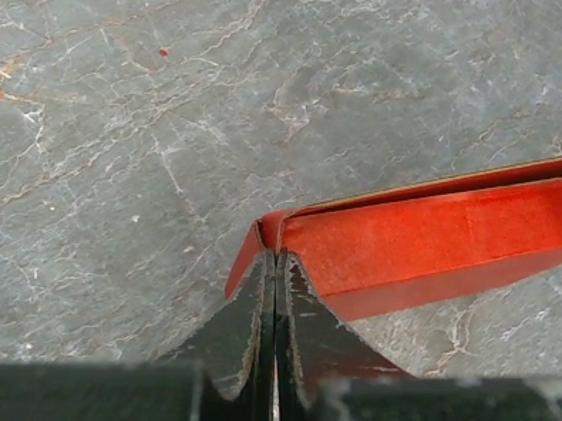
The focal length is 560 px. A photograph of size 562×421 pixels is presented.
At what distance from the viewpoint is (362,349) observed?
8.7 cm

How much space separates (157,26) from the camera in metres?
0.28

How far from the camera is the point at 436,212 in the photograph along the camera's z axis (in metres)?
0.17

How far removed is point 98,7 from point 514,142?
227 mm

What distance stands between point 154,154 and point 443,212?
13.7 cm

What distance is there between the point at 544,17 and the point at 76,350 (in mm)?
326

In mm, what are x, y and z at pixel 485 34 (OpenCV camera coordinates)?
(121, -104, 326)

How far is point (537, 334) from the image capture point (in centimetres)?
24.8

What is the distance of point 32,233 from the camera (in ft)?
0.74

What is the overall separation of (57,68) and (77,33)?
2.4 cm

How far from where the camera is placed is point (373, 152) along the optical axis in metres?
0.27

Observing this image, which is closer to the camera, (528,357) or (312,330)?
(312,330)

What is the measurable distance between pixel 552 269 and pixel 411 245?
0.448 ft

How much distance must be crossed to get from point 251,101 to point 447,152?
103 millimetres

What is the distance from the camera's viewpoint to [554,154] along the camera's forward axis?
0.30 meters

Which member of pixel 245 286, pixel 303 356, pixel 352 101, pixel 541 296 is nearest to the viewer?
pixel 303 356

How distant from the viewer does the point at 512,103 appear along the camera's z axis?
306 mm

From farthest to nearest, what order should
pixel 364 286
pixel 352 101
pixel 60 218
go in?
pixel 352 101, pixel 60 218, pixel 364 286

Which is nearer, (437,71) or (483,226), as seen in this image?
(483,226)

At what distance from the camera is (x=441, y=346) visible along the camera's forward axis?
0.24 m

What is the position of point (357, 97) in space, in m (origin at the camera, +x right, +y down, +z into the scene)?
(0.040, -0.059, 0.287)

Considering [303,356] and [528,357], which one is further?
[528,357]

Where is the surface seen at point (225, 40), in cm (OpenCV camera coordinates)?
(-2.9, -8.8, 28.7)
